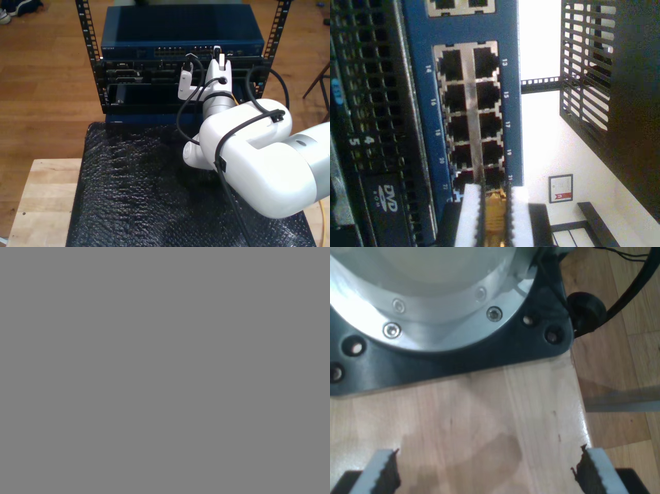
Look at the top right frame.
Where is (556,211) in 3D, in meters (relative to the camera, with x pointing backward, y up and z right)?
(-4.859, -1.377, 0.890)

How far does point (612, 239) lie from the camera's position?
14.226 ft

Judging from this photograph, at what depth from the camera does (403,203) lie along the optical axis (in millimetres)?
137

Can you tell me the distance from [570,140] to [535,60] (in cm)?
211.9

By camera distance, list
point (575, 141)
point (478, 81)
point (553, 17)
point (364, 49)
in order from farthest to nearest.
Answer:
point (575, 141), point (553, 17), point (478, 81), point (364, 49)

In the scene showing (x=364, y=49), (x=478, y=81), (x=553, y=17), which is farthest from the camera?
(x=553, y=17)

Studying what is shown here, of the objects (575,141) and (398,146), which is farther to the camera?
(575,141)

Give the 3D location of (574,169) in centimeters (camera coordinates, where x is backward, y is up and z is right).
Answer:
(-471.7, -69.7, 112.8)

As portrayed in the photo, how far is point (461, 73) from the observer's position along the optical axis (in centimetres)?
13.2

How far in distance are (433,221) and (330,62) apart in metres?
0.081

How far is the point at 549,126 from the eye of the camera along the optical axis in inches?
167.95

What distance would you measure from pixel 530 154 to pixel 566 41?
12.992ft

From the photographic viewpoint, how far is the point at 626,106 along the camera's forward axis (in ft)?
1.167

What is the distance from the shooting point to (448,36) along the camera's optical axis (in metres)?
0.125

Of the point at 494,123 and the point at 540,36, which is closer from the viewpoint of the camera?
the point at 494,123

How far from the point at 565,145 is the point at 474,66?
14.643 ft

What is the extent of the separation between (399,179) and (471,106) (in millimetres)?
43

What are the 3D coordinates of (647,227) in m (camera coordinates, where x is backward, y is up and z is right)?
(-4.061, -1.347, 1.908)

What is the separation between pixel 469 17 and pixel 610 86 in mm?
303

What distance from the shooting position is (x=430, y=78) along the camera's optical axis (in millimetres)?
129

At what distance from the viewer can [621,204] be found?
185.91 inches

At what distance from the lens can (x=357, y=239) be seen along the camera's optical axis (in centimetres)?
13.9
